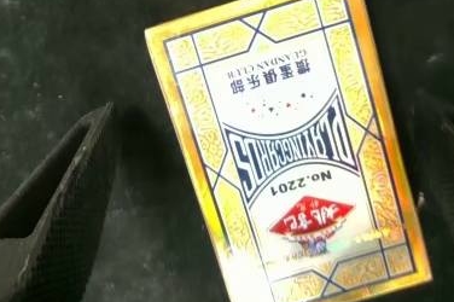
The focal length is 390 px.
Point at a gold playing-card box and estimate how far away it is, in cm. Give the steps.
Pixel: (266, 59)
Edges: (193, 184), (391, 122)
Span in the image = √((391 − 193)² + (184 − 122)²) = 207 px
Physical span ≈ 6.0 cm
Distance from the camera = focal length × physical span / span in the image = 390 × 6.0 / 207 = 11.3 cm
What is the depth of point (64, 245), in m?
0.084
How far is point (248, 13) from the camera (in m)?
0.109
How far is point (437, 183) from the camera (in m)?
0.104
